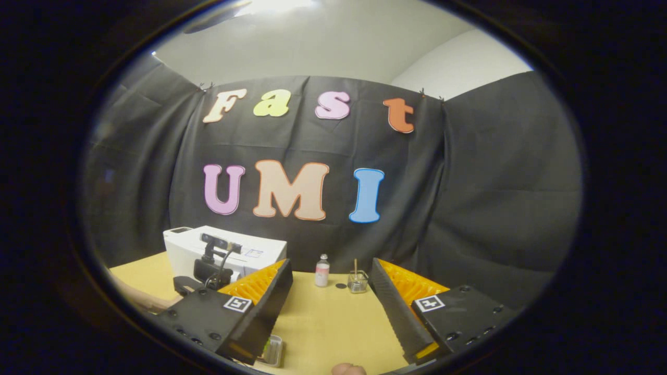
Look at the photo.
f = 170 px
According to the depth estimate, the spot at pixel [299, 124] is 31.0 inches from the camera.
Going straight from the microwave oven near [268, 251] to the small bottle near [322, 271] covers 10.7 inches.
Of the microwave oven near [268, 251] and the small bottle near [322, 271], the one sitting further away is the small bottle.
